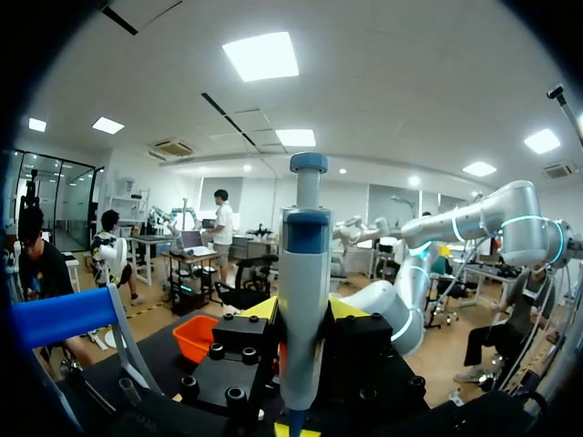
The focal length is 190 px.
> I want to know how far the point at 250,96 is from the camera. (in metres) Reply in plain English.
The camera is separated from the point at 250,96 by 1.85m.
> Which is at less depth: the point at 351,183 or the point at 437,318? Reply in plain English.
Of the two, the point at 351,183 and the point at 437,318, the one nearest the camera is the point at 437,318.
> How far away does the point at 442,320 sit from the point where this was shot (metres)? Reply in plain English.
Looking through the camera, the point at 442,320 is about 1.99m away.
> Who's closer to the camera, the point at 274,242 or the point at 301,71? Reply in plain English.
Comparing the point at 274,242 and the point at 301,71, the smaller distance from the camera belongs to the point at 301,71.
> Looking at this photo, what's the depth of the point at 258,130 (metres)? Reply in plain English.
From the look of it, the point at 258,130 is 2.78m from the camera.
